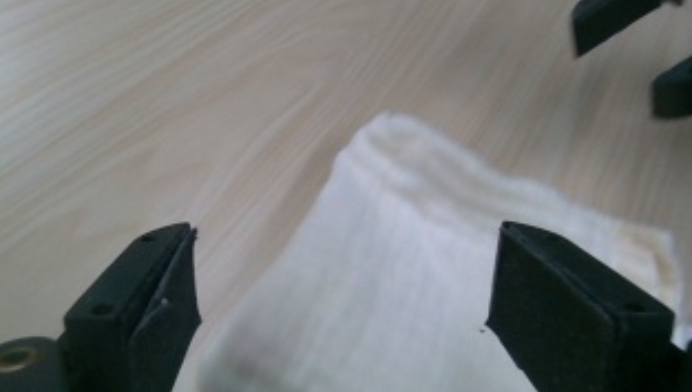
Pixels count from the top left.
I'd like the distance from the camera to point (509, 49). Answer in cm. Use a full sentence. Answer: Looking through the camera, point (509, 49) is about 30.8 cm away.
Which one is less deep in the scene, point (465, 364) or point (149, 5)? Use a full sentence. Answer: From the camera's viewpoint, the closer of point (465, 364) and point (149, 5) is point (465, 364).
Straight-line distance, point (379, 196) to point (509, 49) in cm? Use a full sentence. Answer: From point (379, 196) to point (509, 49) it is 15.4 cm.
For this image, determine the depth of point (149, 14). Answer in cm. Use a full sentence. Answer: The z-distance from the camera to point (149, 14) is 24.6 cm.
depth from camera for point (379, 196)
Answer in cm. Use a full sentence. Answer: Along the camera's viewing axis, point (379, 196) is 21.4 cm out.
